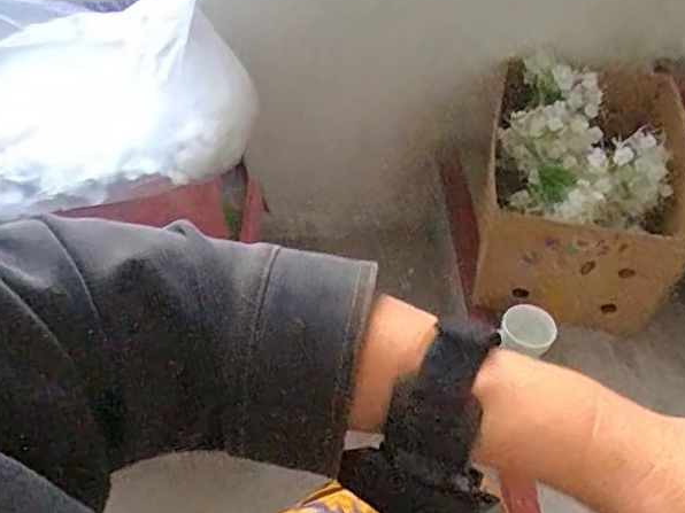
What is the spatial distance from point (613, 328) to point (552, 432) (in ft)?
1.993

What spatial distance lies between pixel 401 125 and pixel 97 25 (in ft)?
1.707

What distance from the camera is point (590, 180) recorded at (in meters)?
0.734

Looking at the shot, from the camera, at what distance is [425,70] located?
0.957 meters

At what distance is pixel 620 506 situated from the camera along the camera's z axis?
0.231 metres

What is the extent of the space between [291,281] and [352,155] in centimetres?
76.8

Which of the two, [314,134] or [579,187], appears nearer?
[579,187]

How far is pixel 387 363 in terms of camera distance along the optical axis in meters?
0.265

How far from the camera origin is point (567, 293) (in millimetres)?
766

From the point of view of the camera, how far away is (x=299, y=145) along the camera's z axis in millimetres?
987

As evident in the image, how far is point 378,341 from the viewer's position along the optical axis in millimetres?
267

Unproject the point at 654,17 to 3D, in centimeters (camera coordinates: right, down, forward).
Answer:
(41.9, -32.1, 89.2)

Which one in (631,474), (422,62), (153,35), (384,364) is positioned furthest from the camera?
(422,62)

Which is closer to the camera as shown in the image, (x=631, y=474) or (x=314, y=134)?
(x=631, y=474)

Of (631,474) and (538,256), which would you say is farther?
(538,256)

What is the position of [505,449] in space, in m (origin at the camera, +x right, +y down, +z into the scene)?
(0.062, 0.074, 0.247)

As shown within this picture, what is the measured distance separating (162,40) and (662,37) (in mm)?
687

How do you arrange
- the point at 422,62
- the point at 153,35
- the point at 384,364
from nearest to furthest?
1. the point at 384,364
2. the point at 153,35
3. the point at 422,62

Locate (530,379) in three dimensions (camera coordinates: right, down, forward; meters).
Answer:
(0.073, 0.048, 0.254)

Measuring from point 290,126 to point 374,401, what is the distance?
0.739 meters

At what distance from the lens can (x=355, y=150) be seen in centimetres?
102.3

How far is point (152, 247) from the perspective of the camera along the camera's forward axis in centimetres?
27.9

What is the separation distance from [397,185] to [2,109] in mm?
617
